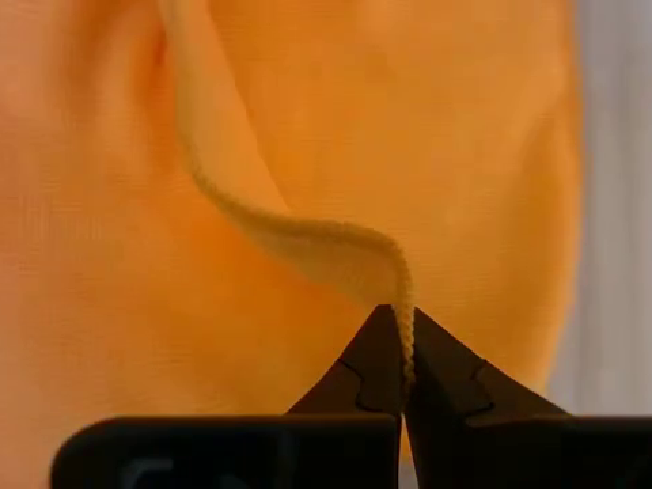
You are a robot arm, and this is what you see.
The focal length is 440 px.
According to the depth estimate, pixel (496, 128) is 0.165 m from the camera.
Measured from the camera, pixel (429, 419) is 0.075 m away.
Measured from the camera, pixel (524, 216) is 0.164 m away.
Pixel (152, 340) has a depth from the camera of 0.146 m.
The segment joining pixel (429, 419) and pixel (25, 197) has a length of 0.139 m.
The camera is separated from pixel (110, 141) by 0.148 m.
